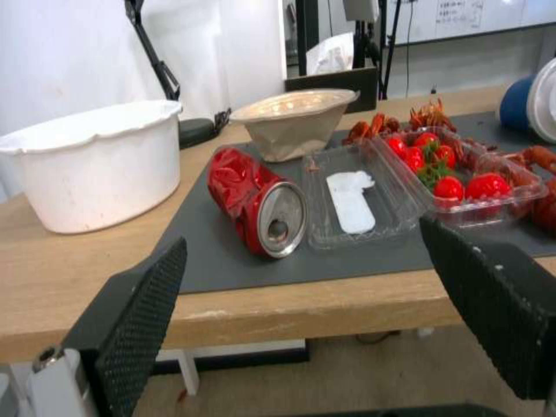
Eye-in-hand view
Measure the straight-line distance from the shallow beige bowl near (295, 122) to the crushed red can near (255, 199).
[A] 0.378 m
[B] 0.201 m
B

Give me the depth of the shallow beige bowl near (295, 122).
[A] 0.296 m
[B] 0.422 m
B

How long would a straight line from the point at (94, 393) to the point at (187, 275) be?
[A] 0.197 m
[B] 0.434 m
A

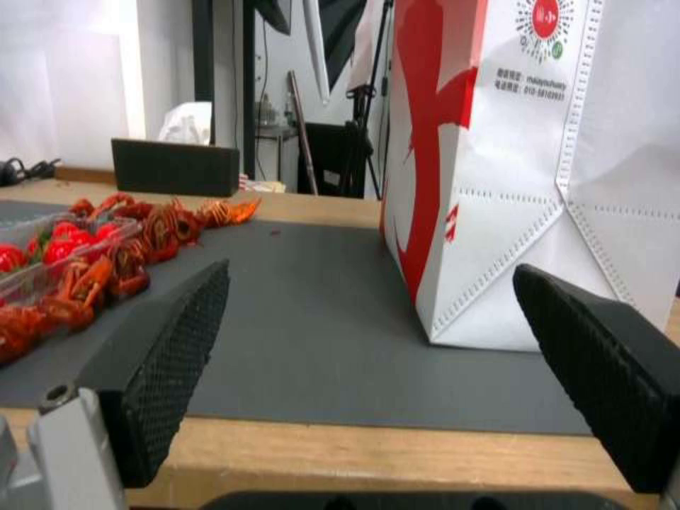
Measure the straight-line distance from the takeout bag near (510, 176) to the point at (643, 125).
[A] 0.099 m
[B] 0.205 m
A

Give me the depth of the takeout bag near (510, 176).
[A] 0.255 m
[B] 0.060 m
[C] 0.123 m
A

How long would a straight line from the point at (95, 420) to the point at (76, 270) be?
[A] 0.534 m
[B] 1.879 m
[C] 0.285 m
[D] 1.002 m
C

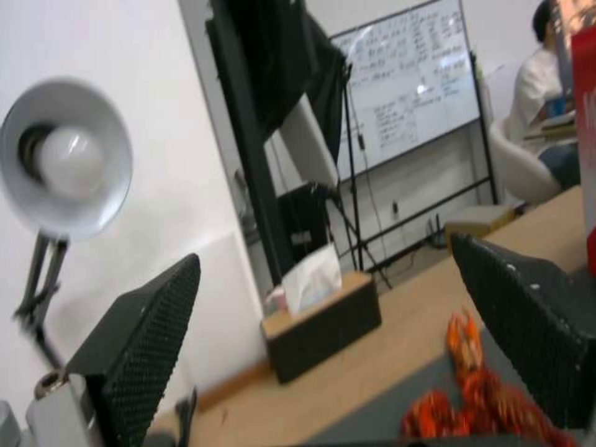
Measure the straight-line distance from the point at (304, 349) to the desk lamp near (62, 154).
[A] 0.869 m
[B] 1.773 m
[C] 0.209 m
[D] 0.426 m
D

Give me the depth of the point at (508, 176).
[A] 0.959 m
[B] 2.047 m
B

How long would a straight line from the dark tissue box near (322, 316) to the point at (64, 92) be?
[A] 0.896 m
[B] 0.446 m
[C] 0.223 m
B

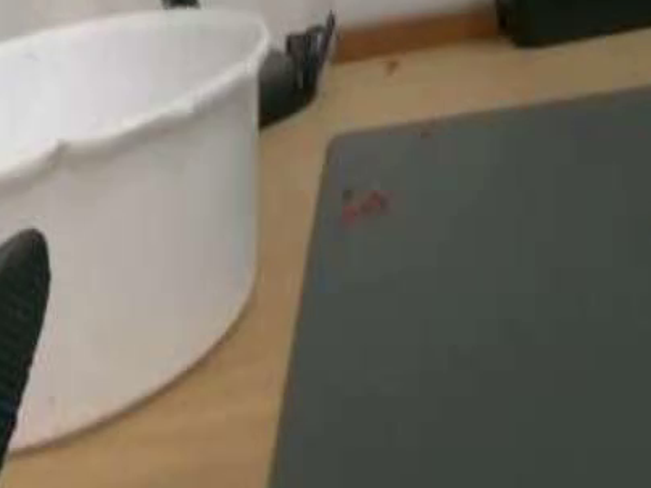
Measure the straight-line distance from the point at (530, 301) to the white bowl near (60, 190).
[A] 0.189 m
[B] 0.310 m
A

Give me the depth of the white bowl near (60, 190).
[A] 0.379 m
[B] 0.266 m
[C] 0.187 m
[D] 0.131 m
B

How long would a straight line from the point at (435, 20) to the point at (298, 235) be?
[A] 0.076 m
[B] 0.035 m
[C] 0.349 m
[D] 0.162 m
C

